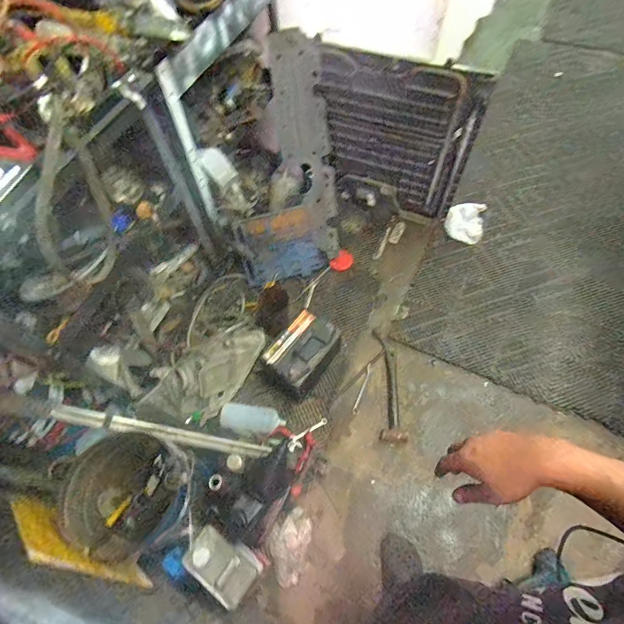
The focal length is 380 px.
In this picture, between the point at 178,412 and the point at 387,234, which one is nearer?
the point at 178,412

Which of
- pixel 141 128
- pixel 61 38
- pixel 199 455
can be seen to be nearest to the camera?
pixel 61 38

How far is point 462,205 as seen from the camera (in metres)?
1.788

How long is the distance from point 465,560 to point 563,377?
0.717 meters

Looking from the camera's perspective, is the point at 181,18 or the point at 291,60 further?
the point at 291,60

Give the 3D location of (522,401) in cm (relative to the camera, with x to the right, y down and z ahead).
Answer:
(76.6, 32.7, 138.9)

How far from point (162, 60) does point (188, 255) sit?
0.705 m

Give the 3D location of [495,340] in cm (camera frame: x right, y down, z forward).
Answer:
(71.7, 11.2, 148.6)

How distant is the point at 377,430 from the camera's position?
1.390 m

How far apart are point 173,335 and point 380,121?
115.2cm

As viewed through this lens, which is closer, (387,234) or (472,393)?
(472,393)

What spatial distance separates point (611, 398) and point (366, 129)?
4.365ft

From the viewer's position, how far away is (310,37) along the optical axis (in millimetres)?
1365

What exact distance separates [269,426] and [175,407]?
1.113 ft

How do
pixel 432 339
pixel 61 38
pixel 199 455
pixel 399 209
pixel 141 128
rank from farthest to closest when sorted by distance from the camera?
pixel 399 209, pixel 432 339, pixel 199 455, pixel 141 128, pixel 61 38

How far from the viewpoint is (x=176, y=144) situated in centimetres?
108.9

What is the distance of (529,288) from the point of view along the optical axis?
1537 mm

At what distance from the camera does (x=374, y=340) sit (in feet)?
4.987

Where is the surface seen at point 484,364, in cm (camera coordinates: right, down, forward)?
(65.7, 19.9, 145.1)

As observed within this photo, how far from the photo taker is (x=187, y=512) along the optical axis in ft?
3.405

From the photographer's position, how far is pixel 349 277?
5.682ft

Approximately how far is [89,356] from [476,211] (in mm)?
1691

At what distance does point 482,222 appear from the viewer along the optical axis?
1.746 metres
